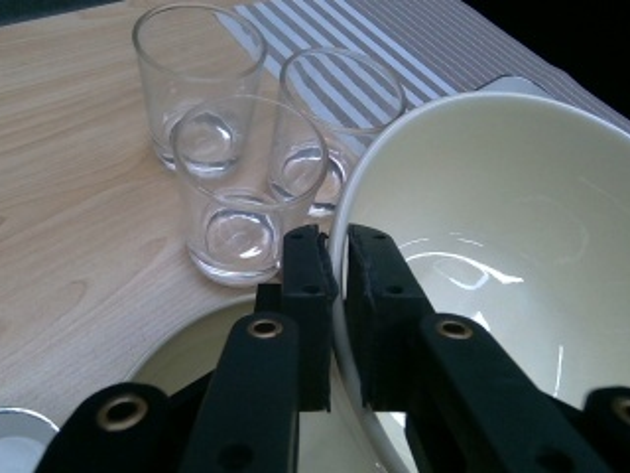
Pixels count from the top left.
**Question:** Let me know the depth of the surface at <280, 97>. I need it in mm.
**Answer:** 232

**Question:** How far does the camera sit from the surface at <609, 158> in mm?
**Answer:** 122

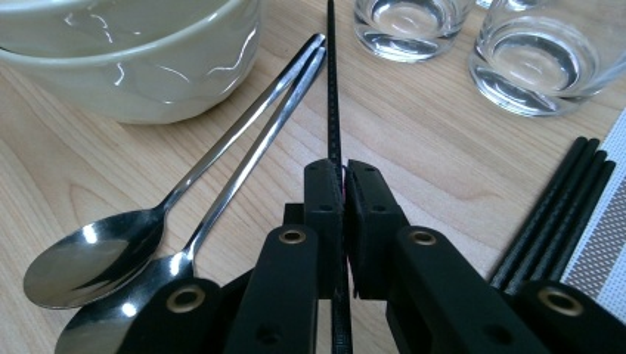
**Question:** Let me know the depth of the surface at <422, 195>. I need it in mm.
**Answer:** 146

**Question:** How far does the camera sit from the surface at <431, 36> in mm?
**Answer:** 178

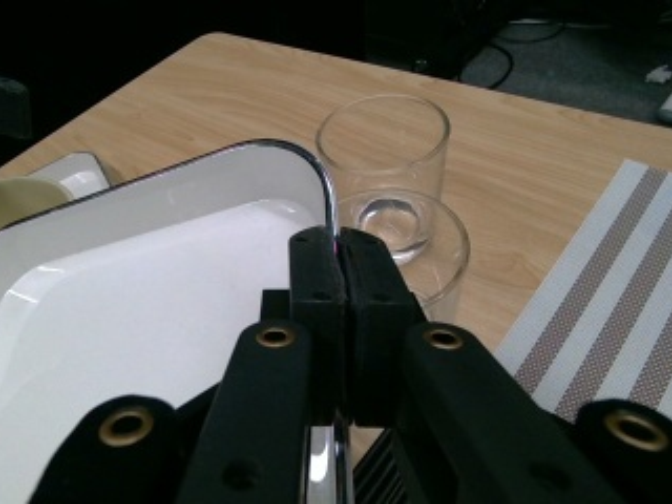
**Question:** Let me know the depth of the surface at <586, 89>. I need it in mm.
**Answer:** 1408

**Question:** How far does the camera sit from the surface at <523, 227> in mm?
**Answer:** 306

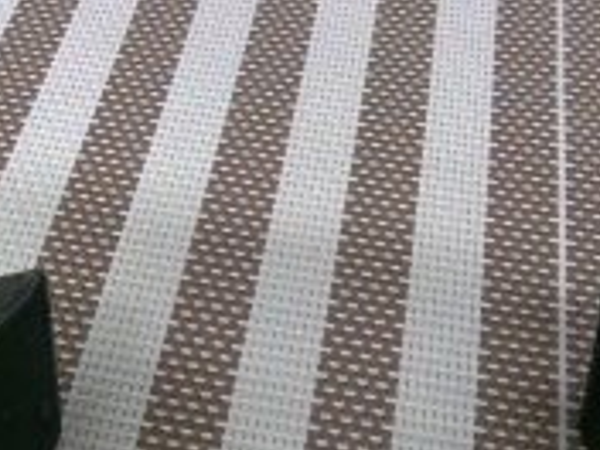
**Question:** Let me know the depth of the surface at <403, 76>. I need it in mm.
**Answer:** 139

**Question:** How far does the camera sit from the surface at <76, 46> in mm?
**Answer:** 137

